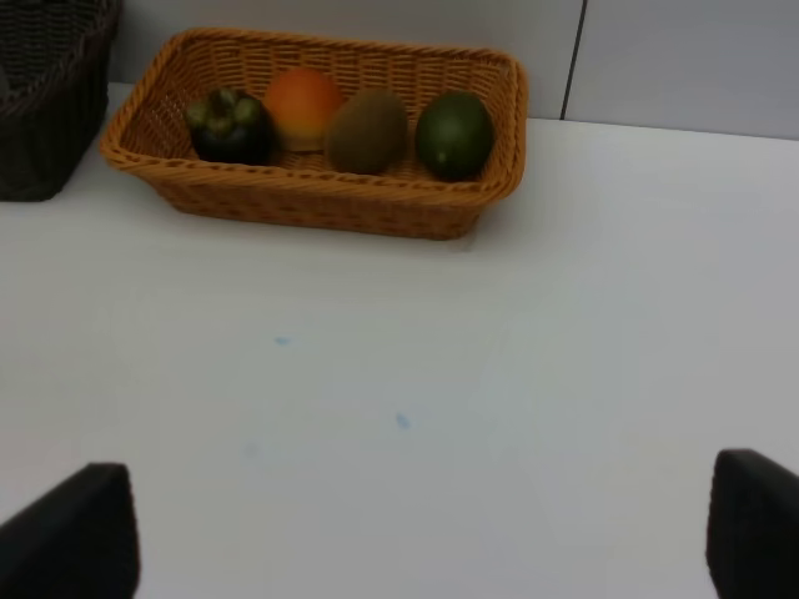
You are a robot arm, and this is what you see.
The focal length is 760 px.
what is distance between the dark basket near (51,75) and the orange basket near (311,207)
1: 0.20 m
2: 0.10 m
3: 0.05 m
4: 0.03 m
1

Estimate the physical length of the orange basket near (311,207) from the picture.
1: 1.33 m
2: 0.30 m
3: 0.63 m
2

